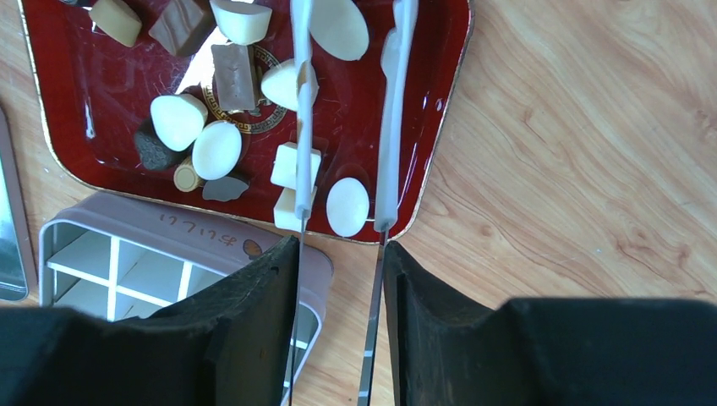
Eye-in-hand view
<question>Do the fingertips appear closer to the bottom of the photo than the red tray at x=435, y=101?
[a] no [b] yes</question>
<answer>b</answer>
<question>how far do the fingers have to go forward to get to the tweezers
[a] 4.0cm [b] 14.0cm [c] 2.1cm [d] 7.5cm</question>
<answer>a</answer>
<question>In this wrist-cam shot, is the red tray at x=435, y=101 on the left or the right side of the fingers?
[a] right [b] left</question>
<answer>a</answer>
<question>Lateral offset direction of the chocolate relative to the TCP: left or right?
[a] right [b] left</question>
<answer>b</answer>
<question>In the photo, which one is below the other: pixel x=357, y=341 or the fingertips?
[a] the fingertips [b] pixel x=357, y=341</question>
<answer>b</answer>
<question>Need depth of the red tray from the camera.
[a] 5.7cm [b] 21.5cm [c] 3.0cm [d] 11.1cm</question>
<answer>b</answer>
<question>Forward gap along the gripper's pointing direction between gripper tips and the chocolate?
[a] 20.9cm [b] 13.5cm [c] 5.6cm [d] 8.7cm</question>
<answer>d</answer>
